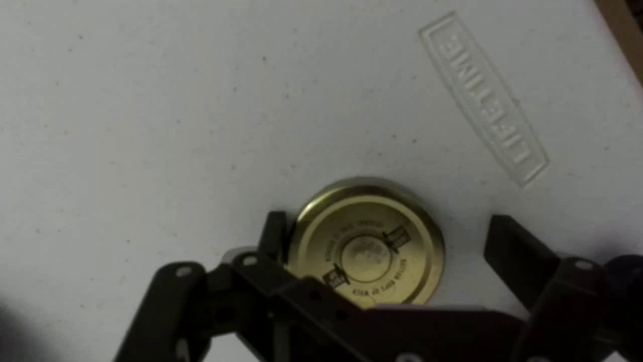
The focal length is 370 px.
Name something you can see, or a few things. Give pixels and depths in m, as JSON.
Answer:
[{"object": "lid", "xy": [366, 258], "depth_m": 0.159}]

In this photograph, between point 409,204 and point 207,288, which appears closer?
point 207,288

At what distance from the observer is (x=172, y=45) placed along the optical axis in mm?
139

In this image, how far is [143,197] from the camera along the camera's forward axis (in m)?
0.154

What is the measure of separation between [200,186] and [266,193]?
2.8cm

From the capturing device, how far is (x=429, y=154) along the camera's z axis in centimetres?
15.1

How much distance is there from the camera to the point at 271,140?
14.9 cm

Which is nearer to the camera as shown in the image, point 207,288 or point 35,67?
point 207,288

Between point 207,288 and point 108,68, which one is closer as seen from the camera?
point 207,288

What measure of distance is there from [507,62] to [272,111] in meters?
0.093

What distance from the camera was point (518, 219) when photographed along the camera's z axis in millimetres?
158

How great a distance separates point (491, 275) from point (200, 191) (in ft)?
0.436

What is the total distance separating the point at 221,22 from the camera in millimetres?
138

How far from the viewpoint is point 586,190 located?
156 millimetres

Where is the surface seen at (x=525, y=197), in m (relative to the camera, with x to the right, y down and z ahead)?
(0.086, 0.006, 0.156)

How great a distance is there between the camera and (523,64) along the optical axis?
0.143 metres

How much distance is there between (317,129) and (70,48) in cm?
9.8

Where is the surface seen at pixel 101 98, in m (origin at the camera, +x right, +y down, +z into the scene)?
(-0.086, -0.033, 0.144)
